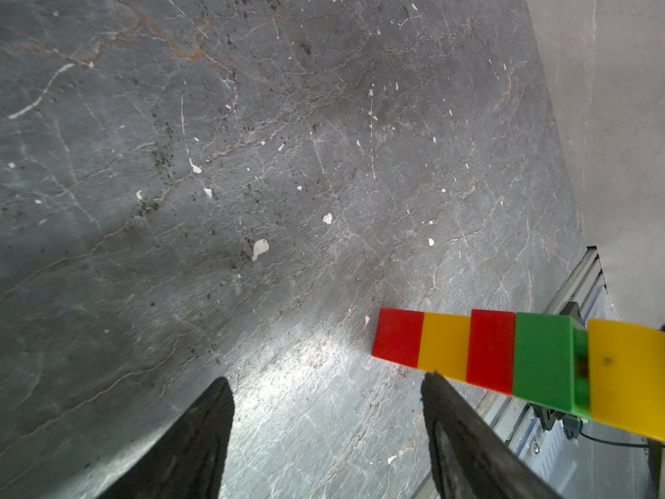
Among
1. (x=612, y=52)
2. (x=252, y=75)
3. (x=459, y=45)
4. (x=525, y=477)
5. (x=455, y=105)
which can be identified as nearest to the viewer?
(x=525, y=477)

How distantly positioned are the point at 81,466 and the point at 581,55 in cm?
77.4

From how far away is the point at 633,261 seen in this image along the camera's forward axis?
52.6 cm

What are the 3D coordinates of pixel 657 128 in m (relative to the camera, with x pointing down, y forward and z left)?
(-0.188, 0.460, -0.536)

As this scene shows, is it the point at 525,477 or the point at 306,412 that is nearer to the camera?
the point at 525,477

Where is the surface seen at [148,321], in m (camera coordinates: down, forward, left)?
(0.029, 0.123, 0.081)

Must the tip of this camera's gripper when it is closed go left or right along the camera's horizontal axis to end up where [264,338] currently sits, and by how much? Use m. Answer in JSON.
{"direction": "left", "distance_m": 0.035}

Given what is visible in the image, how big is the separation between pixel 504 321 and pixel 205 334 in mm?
142

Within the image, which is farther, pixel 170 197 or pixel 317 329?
pixel 317 329

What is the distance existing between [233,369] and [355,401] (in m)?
0.084

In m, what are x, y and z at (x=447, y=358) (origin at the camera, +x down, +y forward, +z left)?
(0.054, 0.152, -0.061)

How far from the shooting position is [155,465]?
62 mm

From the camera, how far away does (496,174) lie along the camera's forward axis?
0.337 metres

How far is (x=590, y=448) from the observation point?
1.336 feet

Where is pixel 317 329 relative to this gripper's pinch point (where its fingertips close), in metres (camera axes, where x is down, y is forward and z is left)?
(-0.002, 0.075, 0.008)

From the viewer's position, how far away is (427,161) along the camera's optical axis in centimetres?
25.7

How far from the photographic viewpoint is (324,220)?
0.599 ft

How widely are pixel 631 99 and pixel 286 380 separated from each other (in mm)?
688

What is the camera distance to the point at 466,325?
0.149 meters

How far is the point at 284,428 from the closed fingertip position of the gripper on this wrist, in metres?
0.076

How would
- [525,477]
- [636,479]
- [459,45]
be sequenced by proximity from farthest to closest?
[636,479]
[459,45]
[525,477]

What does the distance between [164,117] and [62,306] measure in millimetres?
88

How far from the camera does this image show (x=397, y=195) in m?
0.228

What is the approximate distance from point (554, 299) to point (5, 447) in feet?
1.714

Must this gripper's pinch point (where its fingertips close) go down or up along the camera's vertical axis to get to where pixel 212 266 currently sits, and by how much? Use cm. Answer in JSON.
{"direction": "up", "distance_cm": 3.9}

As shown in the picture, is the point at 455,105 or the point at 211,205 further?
the point at 455,105

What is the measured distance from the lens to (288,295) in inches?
6.41
